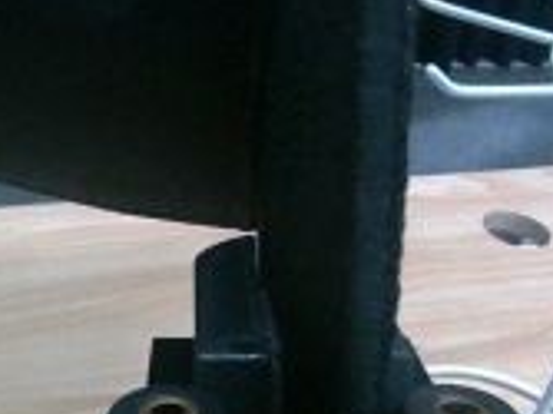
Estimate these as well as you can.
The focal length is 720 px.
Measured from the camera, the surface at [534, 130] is two hundred sixteen centimetres away.
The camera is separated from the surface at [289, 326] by eight centimetres.
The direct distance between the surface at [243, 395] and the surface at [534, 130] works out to two hundred twenty-one centimetres.
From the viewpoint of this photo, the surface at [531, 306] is forty-eight centimetres away.
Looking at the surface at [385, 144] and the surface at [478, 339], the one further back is the surface at [478, 339].
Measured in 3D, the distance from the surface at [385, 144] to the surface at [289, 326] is three centimetres.
